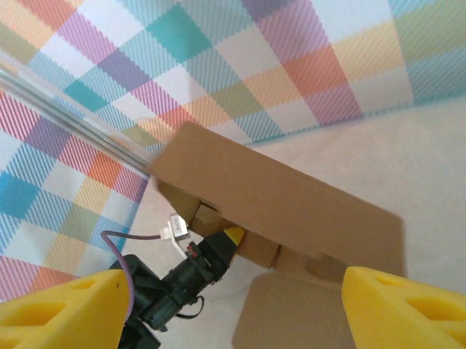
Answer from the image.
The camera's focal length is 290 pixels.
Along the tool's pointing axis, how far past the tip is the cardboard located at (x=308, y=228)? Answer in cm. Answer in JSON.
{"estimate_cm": 6.7}
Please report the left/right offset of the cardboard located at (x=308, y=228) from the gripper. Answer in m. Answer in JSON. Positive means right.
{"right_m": 0.044}
